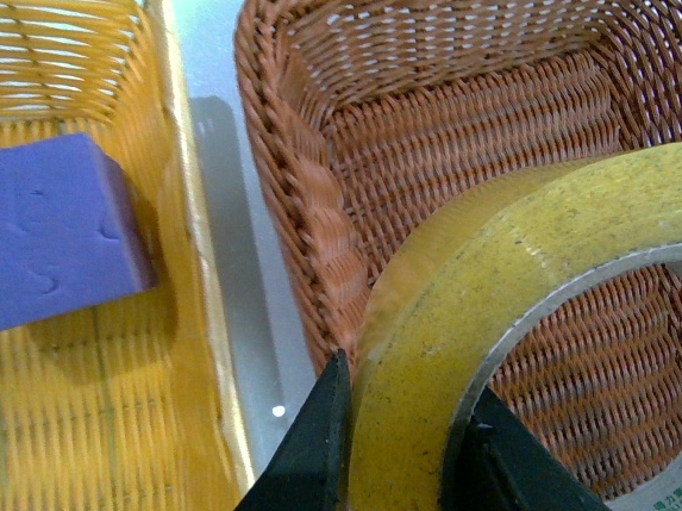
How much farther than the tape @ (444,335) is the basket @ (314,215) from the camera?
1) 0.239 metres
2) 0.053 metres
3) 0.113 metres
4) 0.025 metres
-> 3
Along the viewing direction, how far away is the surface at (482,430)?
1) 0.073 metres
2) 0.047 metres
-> 1
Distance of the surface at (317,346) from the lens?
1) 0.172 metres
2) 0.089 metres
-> 1
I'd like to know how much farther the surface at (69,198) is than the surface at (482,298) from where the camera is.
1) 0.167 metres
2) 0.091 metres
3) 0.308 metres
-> 2
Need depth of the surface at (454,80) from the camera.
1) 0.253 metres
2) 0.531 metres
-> 1
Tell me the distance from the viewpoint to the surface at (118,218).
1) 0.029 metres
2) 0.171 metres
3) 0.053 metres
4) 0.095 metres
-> 2
